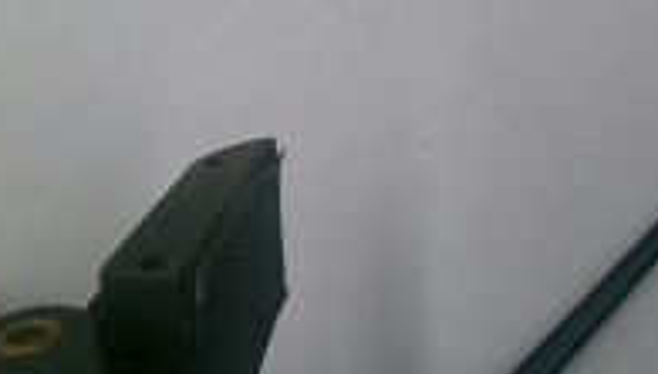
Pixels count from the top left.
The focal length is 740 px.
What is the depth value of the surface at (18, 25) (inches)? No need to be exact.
It's about 8 in away.
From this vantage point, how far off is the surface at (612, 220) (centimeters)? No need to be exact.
Estimated at 18 cm.
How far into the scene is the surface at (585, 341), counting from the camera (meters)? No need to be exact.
0.16 m from the camera.
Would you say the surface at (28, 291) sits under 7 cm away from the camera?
no
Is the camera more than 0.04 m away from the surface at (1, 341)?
yes
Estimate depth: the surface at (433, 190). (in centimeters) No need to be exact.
About 18 cm.
